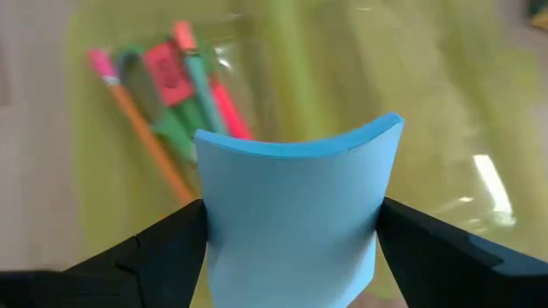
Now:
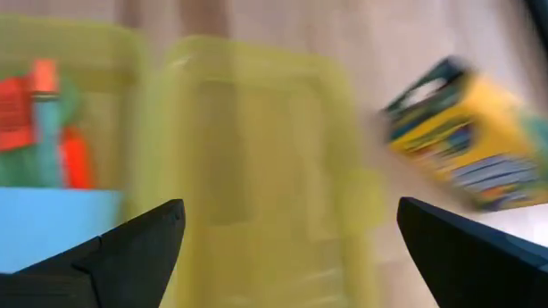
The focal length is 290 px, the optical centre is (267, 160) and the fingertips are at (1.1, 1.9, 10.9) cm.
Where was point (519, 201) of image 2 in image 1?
out of view
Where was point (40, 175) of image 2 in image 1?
[205, 120]
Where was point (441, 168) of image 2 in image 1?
out of view
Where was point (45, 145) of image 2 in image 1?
[202, 93]
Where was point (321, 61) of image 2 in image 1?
out of view
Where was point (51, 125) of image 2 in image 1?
[201, 77]
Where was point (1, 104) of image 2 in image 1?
[160, 67]
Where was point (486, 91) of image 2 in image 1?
out of view
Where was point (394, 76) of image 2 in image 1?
out of view
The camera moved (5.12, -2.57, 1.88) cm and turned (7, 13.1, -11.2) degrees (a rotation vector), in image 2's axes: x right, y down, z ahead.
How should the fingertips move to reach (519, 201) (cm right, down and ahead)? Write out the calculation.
Match in image 1: out of view, so can't triangulate
Estimated depth ≈ 20.8 cm
Right of the camera ≈ 18.3 cm
Down from the camera ≈ 3.0 cm
From the fingertips = (right, down, depth) − fingertips = (18.3, 3.0, 20.8) − (1.1, 1.9, 10.9) = (17.2, 1.1, 9.9) cm
Between the fingers? no
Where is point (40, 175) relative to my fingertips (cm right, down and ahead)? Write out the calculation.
Match in image 1: (205, 120)
Lens distortion: small
With the camera's turn undone = (205, 120) rotated by (-7, -13.1, 11.2) degrees = (139, 135)
Shift in x = 139 − 40 = 99 px
Pixels from centre = 139 − 267 = -128 px
Depth = (focal length × move right − pixels from centre × move ahead) ÷ shift = (290 × 5.12 − (-128) × 1.88) ÷ 99 = (1484.8 − (-240.64)) ÷ 99 = 1725.44 ÷ 99 = 17.4 cm
Right of the camera ≈ -13.8 cm
Down from the camera ≈ 0.9 cm
From the fingertips = (right, down, depth) − fingertips = (-13.8, 0.9, 17.4) − (1.1, 1.9, 10.9) = (-14.9, -1.0, 6.5) cm
Between the fingers? no
